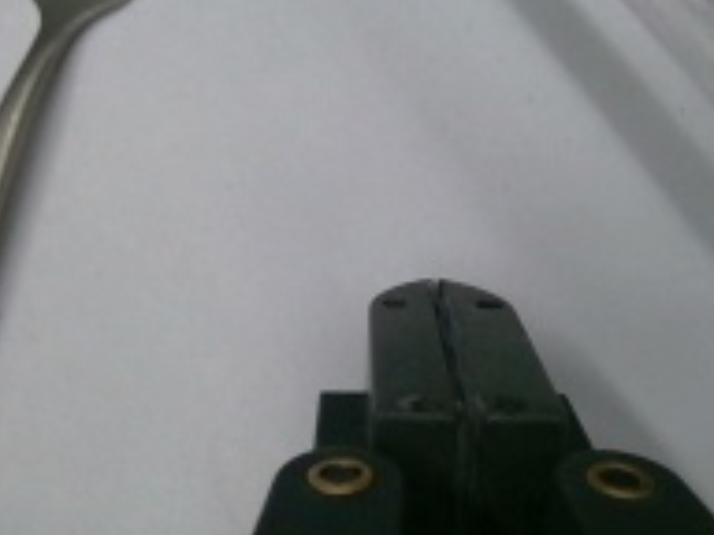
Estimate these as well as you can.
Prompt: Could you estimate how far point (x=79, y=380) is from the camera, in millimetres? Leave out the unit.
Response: 123

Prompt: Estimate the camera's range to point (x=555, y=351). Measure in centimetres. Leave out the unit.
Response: 12

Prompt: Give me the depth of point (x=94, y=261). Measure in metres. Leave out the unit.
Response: 0.13

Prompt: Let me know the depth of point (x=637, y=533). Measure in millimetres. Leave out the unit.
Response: 62

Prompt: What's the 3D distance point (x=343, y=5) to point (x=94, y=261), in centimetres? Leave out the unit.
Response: 6

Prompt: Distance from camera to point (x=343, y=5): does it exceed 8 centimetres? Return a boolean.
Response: true

